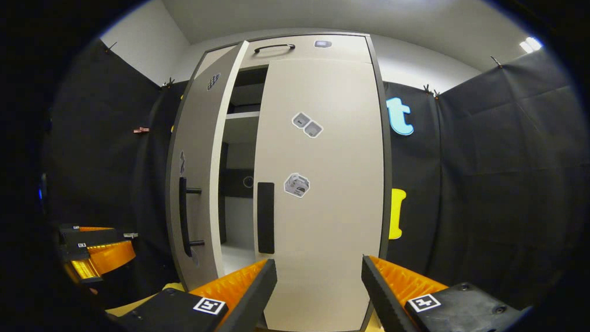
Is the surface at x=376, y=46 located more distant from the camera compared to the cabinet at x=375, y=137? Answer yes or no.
yes

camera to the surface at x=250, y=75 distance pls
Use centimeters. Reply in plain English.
The depth at the surface at x=250, y=75 is 45.9 cm.

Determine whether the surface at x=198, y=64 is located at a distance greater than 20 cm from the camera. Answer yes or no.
yes

